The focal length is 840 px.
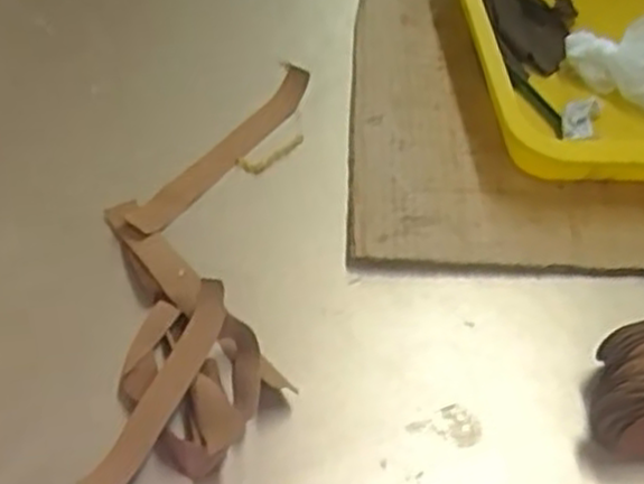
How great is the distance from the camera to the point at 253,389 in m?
0.407

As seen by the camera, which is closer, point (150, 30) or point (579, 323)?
point (579, 323)

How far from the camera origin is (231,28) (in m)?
0.574

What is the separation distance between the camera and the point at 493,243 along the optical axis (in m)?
0.482

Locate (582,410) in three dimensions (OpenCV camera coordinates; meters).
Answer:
(0.136, 0.088, 0.429)

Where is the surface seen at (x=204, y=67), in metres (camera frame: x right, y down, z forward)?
(-0.076, -0.112, 0.554)

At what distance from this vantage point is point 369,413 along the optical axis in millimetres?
413

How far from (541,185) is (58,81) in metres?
0.311

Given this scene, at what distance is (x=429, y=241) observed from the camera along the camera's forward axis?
0.478m

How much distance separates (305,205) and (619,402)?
205 millimetres

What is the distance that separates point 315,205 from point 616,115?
0.221 meters

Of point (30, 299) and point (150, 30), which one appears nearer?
point (30, 299)

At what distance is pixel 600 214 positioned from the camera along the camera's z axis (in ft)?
1.664

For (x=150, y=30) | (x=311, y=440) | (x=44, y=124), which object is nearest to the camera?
(x=311, y=440)

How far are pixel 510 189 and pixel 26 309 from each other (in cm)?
28.2

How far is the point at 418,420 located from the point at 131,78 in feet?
0.969

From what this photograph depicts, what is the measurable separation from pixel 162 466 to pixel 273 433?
54mm

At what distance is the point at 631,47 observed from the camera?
0.552m

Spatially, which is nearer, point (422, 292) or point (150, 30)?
point (422, 292)

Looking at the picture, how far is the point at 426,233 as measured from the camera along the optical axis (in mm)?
482

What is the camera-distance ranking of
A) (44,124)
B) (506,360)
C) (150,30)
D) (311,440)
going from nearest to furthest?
(311,440)
(506,360)
(44,124)
(150,30)

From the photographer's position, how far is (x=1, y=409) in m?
0.402

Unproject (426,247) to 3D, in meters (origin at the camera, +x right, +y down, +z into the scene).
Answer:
(0.059, 0.003, 0.476)
